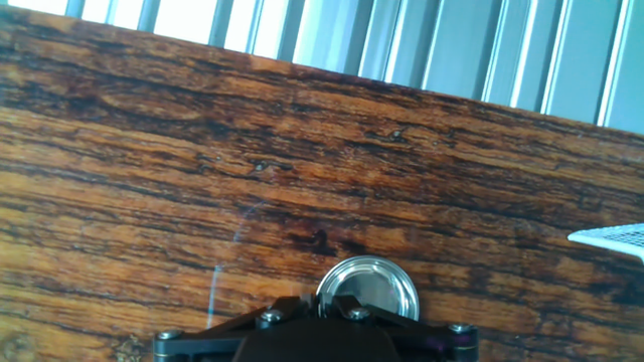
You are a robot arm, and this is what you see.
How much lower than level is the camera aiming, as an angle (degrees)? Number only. 85
